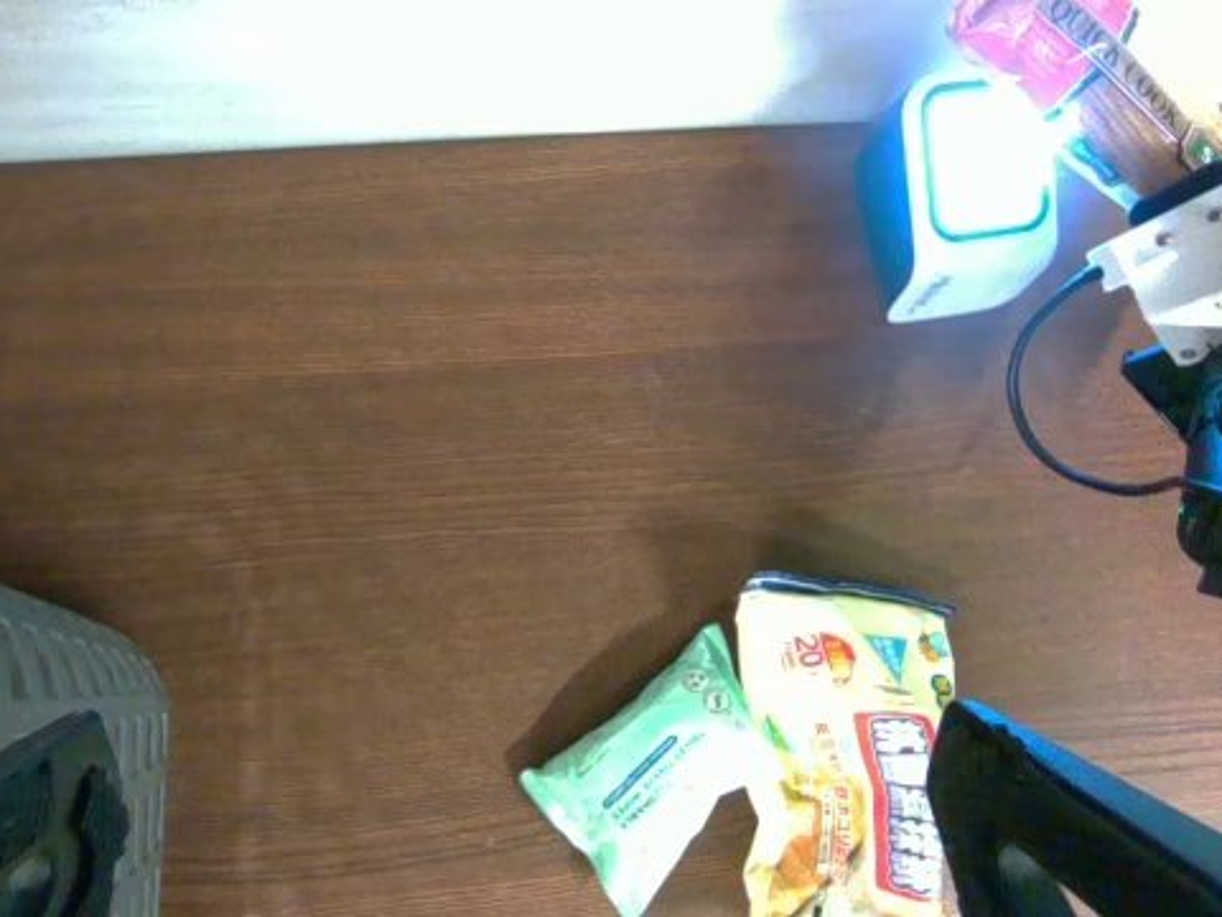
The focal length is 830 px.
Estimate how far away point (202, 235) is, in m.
0.49
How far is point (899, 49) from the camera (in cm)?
47.3
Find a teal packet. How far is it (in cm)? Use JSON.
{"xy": [625, 790], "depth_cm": 41.6}
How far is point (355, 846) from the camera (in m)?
0.43
